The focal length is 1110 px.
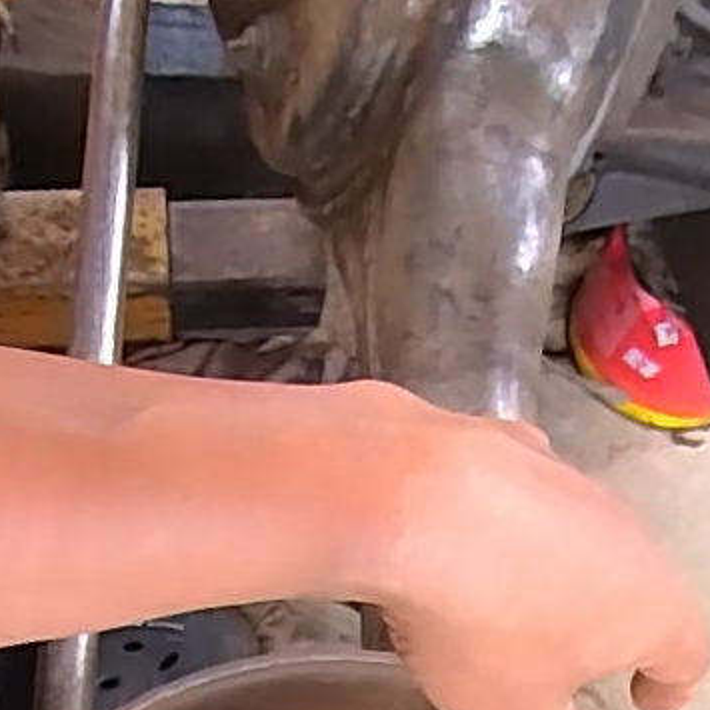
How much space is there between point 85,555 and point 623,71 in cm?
35.3

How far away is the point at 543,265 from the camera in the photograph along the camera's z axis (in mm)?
498

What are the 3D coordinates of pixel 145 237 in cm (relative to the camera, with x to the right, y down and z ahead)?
(-12.8, -6.9, 68.3)

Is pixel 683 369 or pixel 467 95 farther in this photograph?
pixel 683 369

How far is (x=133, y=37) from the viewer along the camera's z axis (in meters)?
0.514

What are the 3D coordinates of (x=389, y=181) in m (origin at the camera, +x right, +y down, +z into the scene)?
(0.014, -0.074, 0.503)

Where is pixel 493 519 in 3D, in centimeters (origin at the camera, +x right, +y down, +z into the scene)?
(3.1, 3.7, 25.0)

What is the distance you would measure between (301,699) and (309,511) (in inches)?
6.88

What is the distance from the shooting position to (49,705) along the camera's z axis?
38.9cm

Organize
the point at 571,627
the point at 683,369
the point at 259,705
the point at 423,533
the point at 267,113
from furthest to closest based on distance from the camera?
the point at 683,369 → the point at 267,113 → the point at 259,705 → the point at 571,627 → the point at 423,533

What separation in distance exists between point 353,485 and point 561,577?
59 mm

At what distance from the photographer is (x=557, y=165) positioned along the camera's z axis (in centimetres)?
51.2

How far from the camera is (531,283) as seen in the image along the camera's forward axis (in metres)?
0.493

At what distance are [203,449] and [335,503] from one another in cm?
3.2

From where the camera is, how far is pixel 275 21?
0.555m

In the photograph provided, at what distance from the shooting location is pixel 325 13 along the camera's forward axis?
0.512 metres

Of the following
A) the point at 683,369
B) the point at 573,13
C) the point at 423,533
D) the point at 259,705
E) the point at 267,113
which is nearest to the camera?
the point at 423,533

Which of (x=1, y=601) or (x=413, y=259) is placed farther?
(x=413, y=259)

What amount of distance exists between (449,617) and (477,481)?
3.1 cm

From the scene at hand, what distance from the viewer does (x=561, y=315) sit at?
89.4 cm

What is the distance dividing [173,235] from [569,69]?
283mm

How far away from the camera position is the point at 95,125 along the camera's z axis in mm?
491

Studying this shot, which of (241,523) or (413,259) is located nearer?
(241,523)
